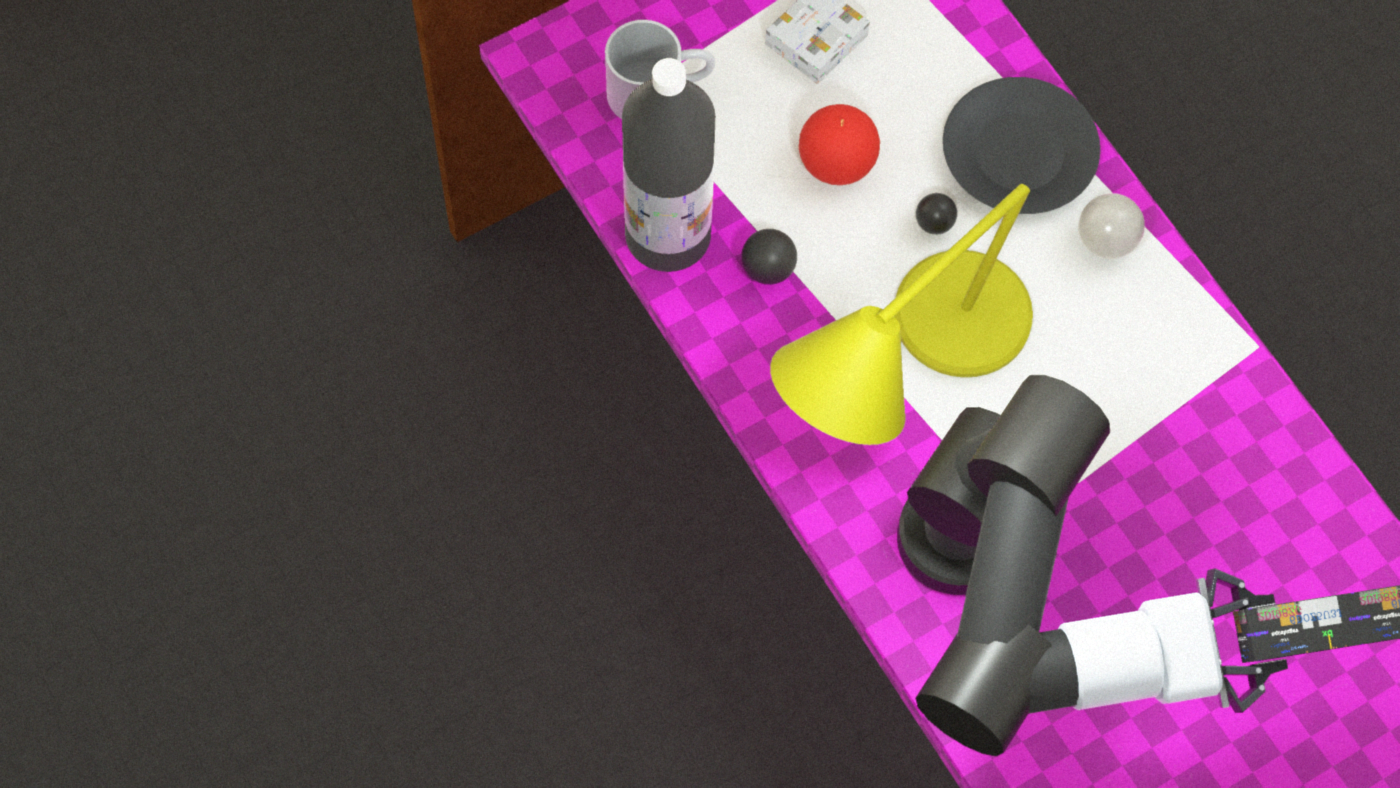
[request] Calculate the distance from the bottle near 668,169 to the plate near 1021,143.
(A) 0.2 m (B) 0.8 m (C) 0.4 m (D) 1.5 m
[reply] C
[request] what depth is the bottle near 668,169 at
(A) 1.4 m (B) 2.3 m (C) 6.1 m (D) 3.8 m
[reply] B
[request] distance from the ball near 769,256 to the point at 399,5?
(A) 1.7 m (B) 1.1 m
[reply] B
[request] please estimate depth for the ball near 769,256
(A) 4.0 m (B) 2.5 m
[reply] B
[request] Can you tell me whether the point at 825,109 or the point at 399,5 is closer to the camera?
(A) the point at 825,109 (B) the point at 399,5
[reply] A
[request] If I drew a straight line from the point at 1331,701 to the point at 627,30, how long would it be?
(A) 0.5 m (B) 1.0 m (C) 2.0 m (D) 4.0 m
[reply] B
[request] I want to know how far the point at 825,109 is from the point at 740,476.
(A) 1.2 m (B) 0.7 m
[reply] B
